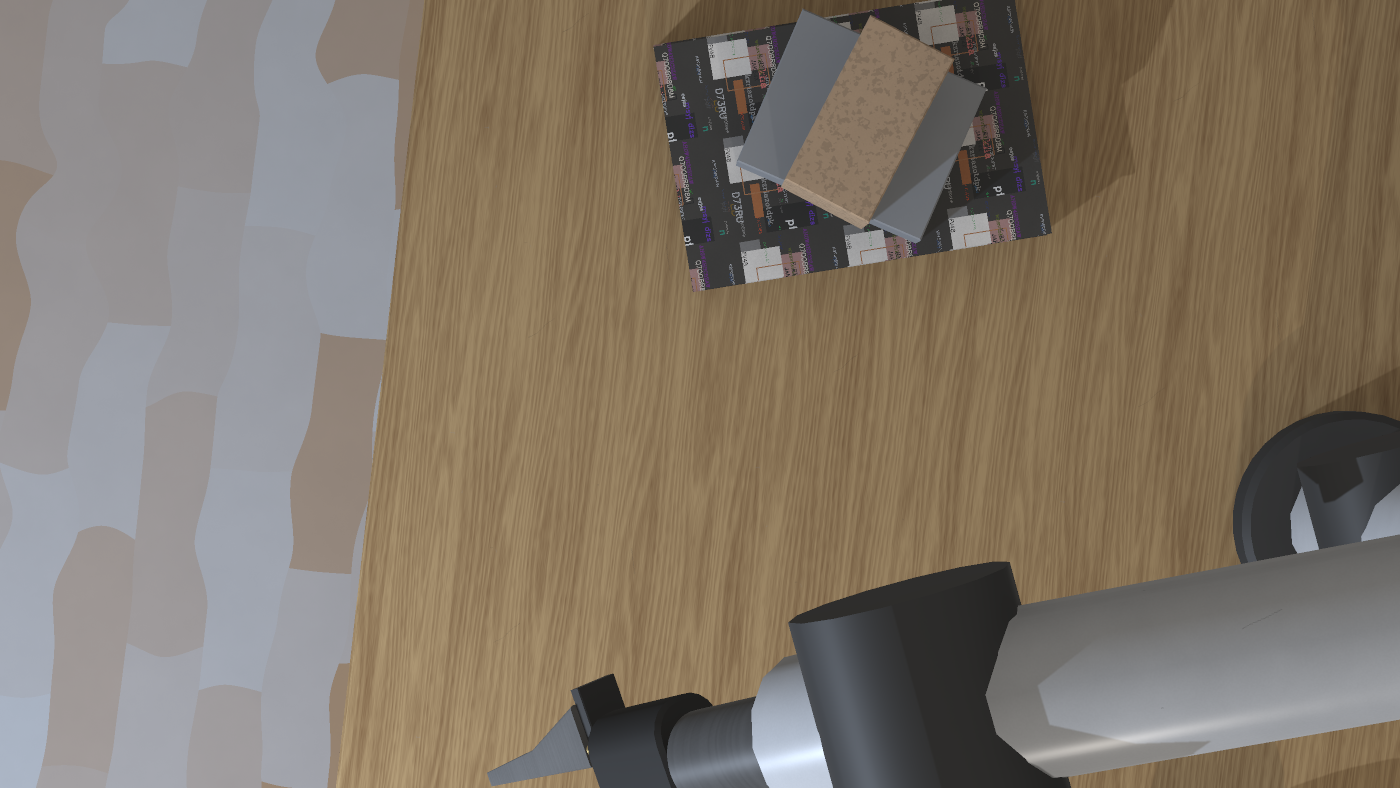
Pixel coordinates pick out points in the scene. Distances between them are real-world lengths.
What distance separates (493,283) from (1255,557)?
431 millimetres

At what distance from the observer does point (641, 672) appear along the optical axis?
1.632 metres

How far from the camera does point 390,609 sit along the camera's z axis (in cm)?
163.1

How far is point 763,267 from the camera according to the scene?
1.605 metres

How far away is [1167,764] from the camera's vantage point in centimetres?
163.2

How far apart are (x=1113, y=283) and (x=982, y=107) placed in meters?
0.120

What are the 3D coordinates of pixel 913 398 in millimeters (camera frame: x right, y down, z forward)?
(115, 2, 1630)

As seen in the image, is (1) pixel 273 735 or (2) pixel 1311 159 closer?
(2) pixel 1311 159

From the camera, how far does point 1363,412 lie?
5.245 ft

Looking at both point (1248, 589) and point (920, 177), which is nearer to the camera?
point (1248, 589)

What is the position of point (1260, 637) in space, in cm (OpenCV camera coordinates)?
(21.1, 9.2, 114.1)

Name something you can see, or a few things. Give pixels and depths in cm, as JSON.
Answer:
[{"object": "box", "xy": [867, 122], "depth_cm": 149.5}]

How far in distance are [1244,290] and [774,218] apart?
25.7 centimetres

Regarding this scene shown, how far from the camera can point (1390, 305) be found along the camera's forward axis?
5.345ft

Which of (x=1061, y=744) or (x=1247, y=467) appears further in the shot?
(x=1247, y=467)

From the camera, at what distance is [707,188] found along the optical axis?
1605 millimetres

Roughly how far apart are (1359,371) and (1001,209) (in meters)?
0.214

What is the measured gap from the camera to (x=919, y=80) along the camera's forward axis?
1.495m
